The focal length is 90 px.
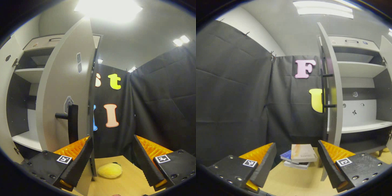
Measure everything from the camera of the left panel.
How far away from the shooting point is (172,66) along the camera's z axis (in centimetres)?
57.8

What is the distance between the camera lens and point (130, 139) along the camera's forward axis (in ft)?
3.101

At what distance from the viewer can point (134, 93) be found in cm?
110.6

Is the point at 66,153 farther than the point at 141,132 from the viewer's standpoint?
No

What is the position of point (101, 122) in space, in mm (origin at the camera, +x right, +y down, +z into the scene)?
(29, 312, 927)

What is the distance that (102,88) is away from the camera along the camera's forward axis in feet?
3.433

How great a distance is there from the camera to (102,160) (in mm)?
748

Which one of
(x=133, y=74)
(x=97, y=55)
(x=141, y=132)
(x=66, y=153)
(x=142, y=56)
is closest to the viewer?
(x=66, y=153)

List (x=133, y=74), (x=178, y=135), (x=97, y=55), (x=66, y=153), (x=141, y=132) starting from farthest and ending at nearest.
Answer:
(x=133, y=74) → (x=141, y=132) → (x=178, y=135) → (x=97, y=55) → (x=66, y=153)

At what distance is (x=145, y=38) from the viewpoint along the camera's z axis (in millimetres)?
1321

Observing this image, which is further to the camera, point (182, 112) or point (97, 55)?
point (182, 112)

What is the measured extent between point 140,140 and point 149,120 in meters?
0.909

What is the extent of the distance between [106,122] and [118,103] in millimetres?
308

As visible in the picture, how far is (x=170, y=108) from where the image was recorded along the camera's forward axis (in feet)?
1.925

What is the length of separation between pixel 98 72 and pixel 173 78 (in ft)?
2.907

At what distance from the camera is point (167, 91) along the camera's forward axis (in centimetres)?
64.7

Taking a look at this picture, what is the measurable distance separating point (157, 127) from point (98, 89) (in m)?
0.833

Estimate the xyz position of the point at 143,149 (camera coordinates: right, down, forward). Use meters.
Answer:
(0.058, 0.079, 0.085)

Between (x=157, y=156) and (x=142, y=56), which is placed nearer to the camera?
(x=157, y=156)

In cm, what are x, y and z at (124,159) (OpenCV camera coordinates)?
(26.0, 78.6, 70.4)

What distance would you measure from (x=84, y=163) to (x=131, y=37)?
224.8 centimetres

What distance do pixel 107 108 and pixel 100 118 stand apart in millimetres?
150

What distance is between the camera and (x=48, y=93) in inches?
5.16
